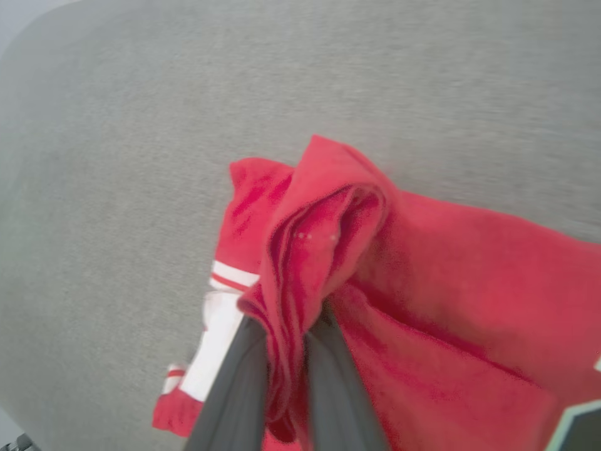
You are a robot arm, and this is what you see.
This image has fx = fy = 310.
Input: Distance of the garment located at <444, 257> relative to the spot at <20, 248>, in centimeters? Return JSON.
Output: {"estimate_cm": 36.0}
Input: Find the distance between the garment located at <444, 257> and the camera. (in centimeters) Return JSON.
Output: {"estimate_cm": 13.7}
Input: The spot at <210, 125>: less than 40 cm from camera? Return JSON.
Output: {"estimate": true}
Input: Please tell me the depth of the spot at <20, 248> as seen from the camera. (in centimeters) Return JSON.
Output: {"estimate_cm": 27.7}
Input: Measure the straight-line distance from the spot at <41, 133> to the spot at <145, 396>. (in centimeters) Return JSON.
Output: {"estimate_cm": 31.6}
Input: What's the range from the camera to the spot at <41, 133>, in centimeters? Return JSON.
Output: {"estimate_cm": 32.6}
Input: For this image, determine the depth of the spot at <87, 248>. (in centimeters) Return JSON.
Output: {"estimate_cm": 24.5}
